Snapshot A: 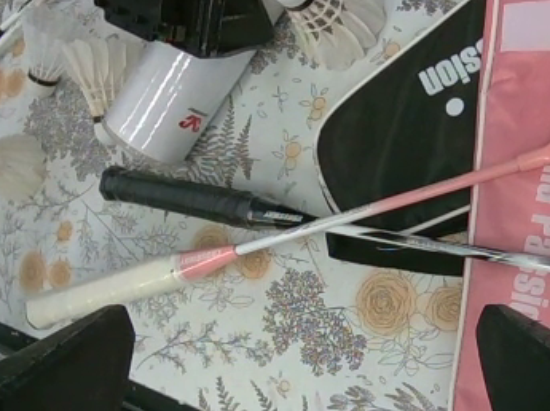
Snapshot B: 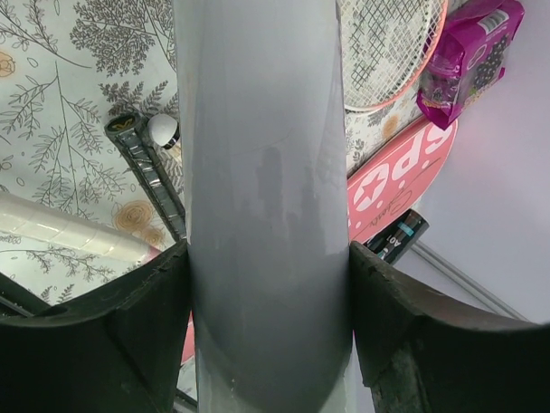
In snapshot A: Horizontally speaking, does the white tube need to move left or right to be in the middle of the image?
right
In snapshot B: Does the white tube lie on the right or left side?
left
